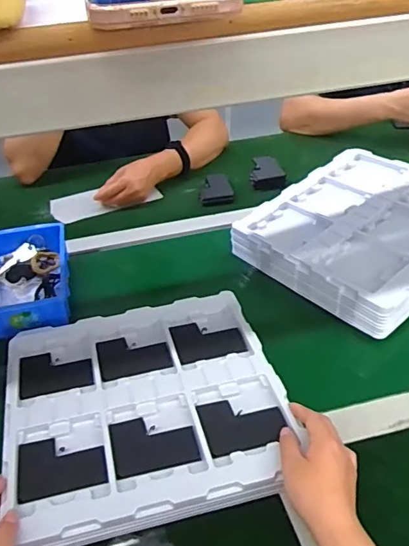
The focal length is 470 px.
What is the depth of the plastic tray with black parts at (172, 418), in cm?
54.9
